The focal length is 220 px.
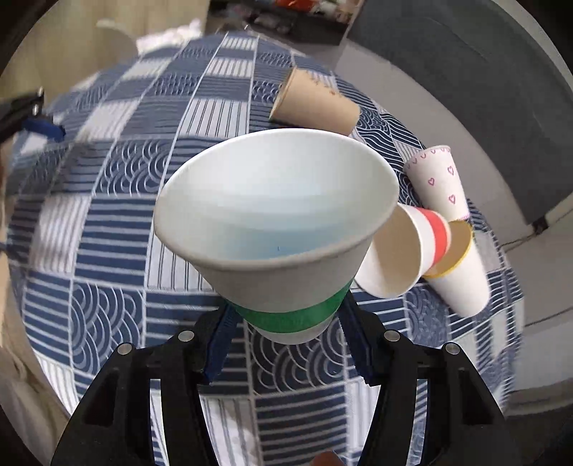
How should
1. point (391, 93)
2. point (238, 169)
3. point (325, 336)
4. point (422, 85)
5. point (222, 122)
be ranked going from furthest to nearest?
point (391, 93), point (422, 85), point (222, 122), point (325, 336), point (238, 169)

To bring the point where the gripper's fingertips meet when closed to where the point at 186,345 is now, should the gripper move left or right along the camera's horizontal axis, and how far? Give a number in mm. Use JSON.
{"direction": "left", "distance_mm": 38}

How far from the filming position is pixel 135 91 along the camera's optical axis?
19.8cm

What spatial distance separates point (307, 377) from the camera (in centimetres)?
13.6

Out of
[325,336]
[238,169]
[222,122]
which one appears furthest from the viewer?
[222,122]

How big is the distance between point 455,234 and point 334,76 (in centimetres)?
35.0

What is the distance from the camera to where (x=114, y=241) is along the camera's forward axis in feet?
0.437

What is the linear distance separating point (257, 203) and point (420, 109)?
0.949 metres

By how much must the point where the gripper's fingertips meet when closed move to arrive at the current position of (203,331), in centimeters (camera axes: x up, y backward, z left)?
(-0.2, 4.9, 3.5)

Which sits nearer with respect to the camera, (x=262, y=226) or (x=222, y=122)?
(x=262, y=226)

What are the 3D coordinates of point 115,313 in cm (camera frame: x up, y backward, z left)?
(-5.3, -11.5, 12.1)

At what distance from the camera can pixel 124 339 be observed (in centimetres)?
11.0

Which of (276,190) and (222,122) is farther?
(222,122)

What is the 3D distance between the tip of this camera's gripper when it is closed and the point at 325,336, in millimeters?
52

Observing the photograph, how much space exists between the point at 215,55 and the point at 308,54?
86.2 centimetres

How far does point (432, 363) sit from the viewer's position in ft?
0.190

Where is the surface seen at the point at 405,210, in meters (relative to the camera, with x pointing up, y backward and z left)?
(0.018, -0.126, -0.076)

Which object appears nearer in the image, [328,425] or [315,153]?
[315,153]

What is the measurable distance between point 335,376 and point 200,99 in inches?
12.52

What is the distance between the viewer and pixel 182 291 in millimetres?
137

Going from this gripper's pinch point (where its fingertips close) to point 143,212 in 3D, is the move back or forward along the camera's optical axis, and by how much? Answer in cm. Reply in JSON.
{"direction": "forward", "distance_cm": 2.0}

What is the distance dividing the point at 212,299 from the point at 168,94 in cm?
25.5

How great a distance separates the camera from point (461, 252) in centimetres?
14.3

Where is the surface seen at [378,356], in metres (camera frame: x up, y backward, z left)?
(-0.043, -0.066, -0.034)

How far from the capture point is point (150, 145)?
0.173 meters

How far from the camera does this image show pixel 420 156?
210mm

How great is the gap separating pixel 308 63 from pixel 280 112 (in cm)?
25.5
